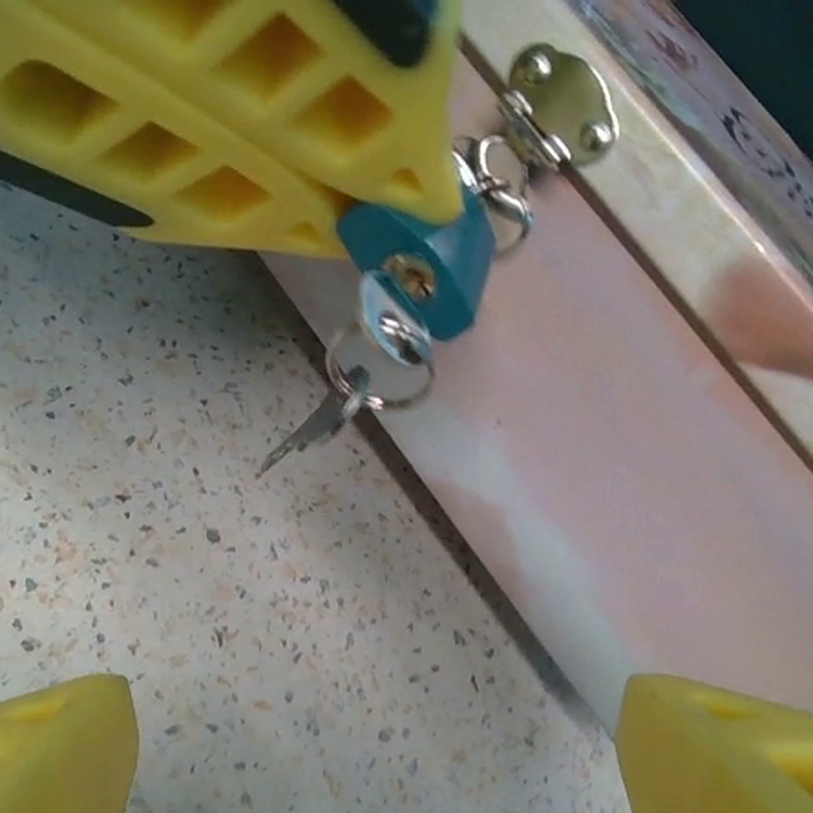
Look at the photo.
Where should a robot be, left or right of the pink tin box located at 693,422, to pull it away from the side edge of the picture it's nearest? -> left
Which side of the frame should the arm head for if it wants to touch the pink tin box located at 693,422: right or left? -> right
